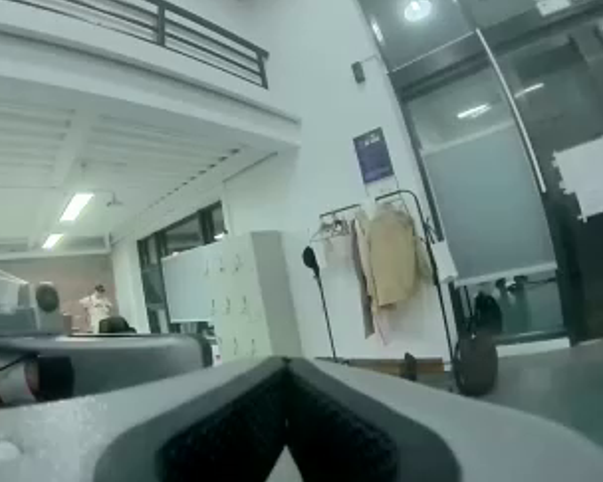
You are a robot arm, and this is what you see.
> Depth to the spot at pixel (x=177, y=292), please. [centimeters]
It's roughly 434.7 centimeters from the lens.
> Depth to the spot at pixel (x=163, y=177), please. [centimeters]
It's roughly 350.8 centimeters from the lens.
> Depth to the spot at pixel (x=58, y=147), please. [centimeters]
It's roughly 211.2 centimeters from the lens.
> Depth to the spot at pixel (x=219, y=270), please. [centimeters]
It's roughly 316.2 centimeters from the lens.
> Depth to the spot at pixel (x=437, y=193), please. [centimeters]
It's roughly 243.7 centimeters from the lens.
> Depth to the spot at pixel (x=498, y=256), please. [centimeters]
It's roughly 219.7 centimeters from the lens.
